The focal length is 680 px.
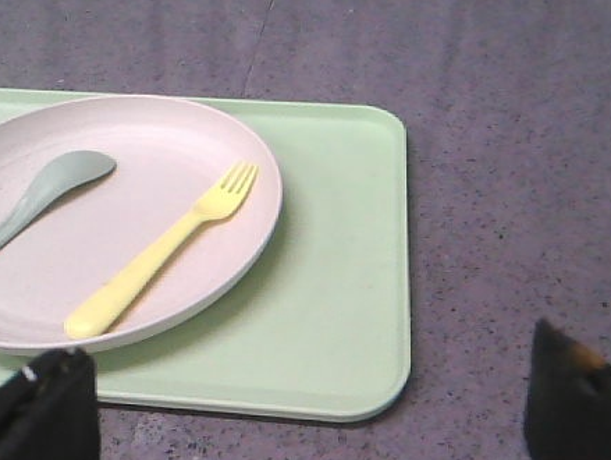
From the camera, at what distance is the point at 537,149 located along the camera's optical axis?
484 millimetres

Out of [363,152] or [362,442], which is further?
[363,152]

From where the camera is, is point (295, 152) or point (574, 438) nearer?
point (574, 438)

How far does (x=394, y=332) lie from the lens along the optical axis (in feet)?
1.183

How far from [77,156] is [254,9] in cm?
28.8

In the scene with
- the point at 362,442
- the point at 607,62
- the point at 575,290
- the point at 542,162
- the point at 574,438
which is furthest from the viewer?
the point at 607,62

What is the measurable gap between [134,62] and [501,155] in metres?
0.313

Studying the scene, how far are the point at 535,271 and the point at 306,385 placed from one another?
15.3 cm

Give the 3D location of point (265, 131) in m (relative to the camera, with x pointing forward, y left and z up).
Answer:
(0.498, 0.030, 0.072)

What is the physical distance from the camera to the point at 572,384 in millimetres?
99

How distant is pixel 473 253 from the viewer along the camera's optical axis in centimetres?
40.8

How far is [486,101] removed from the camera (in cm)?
53.3

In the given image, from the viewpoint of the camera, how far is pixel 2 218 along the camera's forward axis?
420 mm

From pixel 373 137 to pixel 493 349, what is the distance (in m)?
0.192

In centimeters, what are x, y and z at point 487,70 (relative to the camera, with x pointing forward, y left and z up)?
(56.8, -15.1, 13.2)

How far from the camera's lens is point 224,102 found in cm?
51.5

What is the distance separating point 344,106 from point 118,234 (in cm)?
19.4

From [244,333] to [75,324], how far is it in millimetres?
88

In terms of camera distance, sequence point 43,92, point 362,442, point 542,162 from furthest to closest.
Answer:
point 43,92, point 542,162, point 362,442

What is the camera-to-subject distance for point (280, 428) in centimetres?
32.2

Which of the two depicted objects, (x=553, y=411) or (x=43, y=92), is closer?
(x=553, y=411)

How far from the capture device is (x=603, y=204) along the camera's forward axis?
17.33 inches

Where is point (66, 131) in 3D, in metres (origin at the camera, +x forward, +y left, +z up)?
(0.472, 0.166, 0.068)
